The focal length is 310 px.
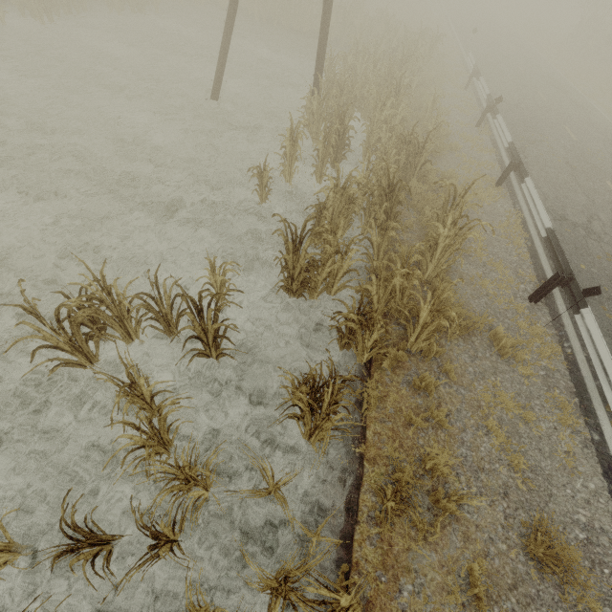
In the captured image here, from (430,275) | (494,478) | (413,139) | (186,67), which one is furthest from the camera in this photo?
(186,67)

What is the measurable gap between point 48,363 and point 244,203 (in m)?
5.44

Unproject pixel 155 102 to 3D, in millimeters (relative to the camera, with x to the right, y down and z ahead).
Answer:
(-5349, -7216, 10867)

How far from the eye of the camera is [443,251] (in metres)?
5.90

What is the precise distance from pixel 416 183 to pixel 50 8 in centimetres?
1804

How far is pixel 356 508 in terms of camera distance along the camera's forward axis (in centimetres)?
416

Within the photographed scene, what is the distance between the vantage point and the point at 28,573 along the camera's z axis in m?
3.50

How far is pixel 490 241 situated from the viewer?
808 cm

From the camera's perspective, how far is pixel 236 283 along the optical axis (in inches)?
252

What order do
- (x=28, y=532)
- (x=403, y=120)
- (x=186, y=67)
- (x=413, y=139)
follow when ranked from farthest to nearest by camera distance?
(x=186, y=67), (x=403, y=120), (x=413, y=139), (x=28, y=532)

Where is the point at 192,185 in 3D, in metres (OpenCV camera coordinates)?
(-3.06, -3.26, 8.26)

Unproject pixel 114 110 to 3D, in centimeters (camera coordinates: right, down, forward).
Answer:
(-634, -647, 1012)

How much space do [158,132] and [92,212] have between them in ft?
13.8

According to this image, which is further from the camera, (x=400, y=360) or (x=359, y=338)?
(x=400, y=360)

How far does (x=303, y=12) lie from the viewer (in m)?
18.7

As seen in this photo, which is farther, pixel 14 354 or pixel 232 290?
pixel 14 354

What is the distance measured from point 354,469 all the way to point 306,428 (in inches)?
40.4

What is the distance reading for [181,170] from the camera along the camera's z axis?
8594 millimetres

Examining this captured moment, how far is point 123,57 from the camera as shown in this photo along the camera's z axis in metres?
12.8

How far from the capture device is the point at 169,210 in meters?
7.51

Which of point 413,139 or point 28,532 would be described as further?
point 413,139

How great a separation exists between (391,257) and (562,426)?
4.33 meters
